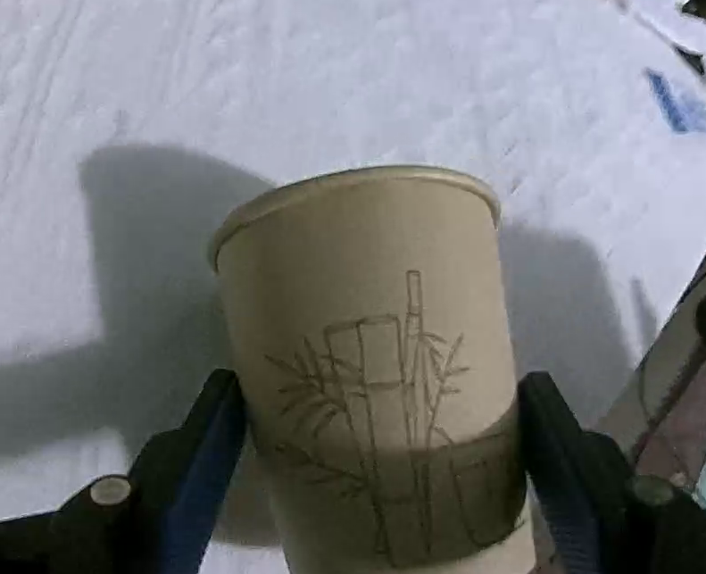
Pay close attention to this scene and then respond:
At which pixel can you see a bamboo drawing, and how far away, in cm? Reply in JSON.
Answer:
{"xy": [376, 390], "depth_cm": 9.2}

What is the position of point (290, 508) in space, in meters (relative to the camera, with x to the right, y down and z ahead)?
(-0.012, 0.044, 0.102)

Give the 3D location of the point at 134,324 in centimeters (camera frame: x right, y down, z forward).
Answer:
(-6.0, 1.1, 14.3)

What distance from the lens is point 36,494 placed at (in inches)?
4.56

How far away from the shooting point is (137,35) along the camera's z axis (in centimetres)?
16.7

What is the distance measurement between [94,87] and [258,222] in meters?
0.098

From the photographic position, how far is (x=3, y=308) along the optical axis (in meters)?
0.125

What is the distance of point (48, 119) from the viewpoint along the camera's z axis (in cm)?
14.4

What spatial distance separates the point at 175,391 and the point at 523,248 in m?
0.154

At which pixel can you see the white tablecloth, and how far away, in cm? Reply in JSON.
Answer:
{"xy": [206, 6], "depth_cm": 18.5}

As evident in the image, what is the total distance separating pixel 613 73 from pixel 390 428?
0.337m

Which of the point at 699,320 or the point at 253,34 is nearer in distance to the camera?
the point at 699,320

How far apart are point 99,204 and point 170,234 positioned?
0.076ft

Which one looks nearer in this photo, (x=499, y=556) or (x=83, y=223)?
(x=499, y=556)

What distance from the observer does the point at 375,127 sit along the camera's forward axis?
206 mm

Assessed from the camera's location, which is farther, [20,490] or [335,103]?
[335,103]

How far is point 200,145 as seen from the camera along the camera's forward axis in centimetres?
16.8

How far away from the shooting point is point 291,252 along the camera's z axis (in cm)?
9.9

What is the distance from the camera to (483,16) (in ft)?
0.886
